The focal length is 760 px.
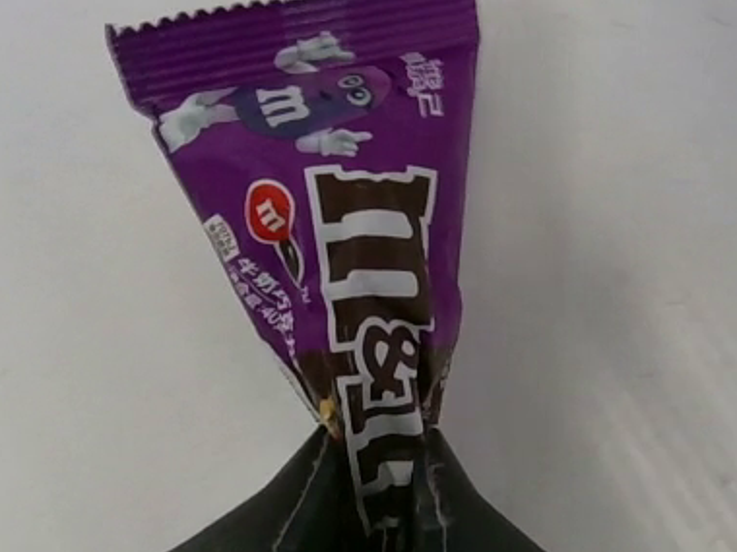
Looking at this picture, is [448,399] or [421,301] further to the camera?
[448,399]

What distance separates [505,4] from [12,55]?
0.452ft

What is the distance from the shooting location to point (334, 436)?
0.130 metres

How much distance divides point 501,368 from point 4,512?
0.488 ft

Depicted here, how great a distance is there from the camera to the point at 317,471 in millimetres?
115

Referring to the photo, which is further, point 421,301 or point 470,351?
point 470,351

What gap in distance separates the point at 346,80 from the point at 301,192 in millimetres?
22

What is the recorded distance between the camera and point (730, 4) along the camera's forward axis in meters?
0.181

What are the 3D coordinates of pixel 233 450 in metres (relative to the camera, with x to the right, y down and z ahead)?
(-0.036, 0.047, 0.203)

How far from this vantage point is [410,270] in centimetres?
13.3

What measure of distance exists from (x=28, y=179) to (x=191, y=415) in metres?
0.082

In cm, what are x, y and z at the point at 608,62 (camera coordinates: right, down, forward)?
(5.8, -5.1, 18.7)

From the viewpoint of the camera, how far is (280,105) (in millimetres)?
138

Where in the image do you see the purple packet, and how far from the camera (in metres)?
(346, 252), 0.133 metres

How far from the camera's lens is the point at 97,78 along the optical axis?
219 millimetres

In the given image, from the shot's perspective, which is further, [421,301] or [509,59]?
[509,59]

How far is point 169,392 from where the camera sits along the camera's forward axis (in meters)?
0.209

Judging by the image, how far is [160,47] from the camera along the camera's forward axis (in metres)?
0.139
